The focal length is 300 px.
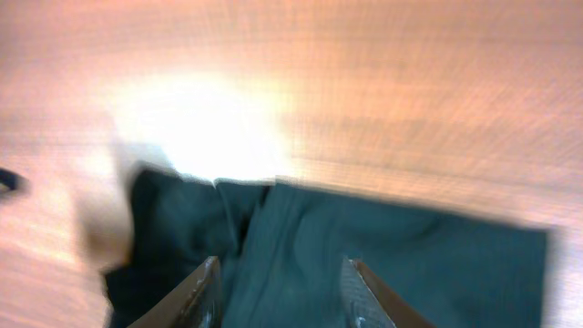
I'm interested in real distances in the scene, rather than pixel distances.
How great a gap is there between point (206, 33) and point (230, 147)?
0.16 metres

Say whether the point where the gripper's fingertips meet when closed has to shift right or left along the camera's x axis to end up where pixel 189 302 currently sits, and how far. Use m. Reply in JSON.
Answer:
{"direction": "left", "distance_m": 0.021}

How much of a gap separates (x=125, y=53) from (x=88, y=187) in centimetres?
18.8

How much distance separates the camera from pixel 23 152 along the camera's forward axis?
422mm

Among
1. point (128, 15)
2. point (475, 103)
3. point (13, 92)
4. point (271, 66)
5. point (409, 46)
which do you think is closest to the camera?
point (475, 103)

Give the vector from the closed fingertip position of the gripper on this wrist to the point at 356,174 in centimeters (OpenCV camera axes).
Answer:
(6.3, -2.4, 18.0)

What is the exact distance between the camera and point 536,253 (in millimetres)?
221

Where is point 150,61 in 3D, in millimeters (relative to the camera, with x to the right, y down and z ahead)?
(-183, -135, 389)

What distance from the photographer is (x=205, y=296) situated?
0.07 metres

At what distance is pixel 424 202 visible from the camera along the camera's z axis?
0.25 meters

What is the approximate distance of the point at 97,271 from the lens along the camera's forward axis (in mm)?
335

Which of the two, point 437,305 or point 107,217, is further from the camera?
point 107,217

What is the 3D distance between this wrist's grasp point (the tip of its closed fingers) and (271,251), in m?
0.19

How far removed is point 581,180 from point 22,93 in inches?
27.17

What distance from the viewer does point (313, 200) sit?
28.0 centimetres

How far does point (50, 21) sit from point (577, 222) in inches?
28.12

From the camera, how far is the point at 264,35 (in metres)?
0.34

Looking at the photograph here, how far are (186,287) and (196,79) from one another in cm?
32.9

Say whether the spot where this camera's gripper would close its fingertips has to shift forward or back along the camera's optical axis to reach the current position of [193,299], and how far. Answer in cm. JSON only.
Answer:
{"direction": "back", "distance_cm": 2.9}

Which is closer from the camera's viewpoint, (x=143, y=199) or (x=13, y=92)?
(x=143, y=199)

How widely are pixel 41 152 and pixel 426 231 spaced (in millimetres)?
497

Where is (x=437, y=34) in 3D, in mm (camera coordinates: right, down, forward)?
(144, -125, 283)

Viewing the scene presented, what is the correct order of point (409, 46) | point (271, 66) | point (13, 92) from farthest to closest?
point (13, 92)
point (271, 66)
point (409, 46)

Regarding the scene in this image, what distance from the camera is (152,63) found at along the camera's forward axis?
38.7 cm

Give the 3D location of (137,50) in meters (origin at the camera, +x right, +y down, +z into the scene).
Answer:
(-0.208, -0.154, 0.402)

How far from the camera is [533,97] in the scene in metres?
0.25
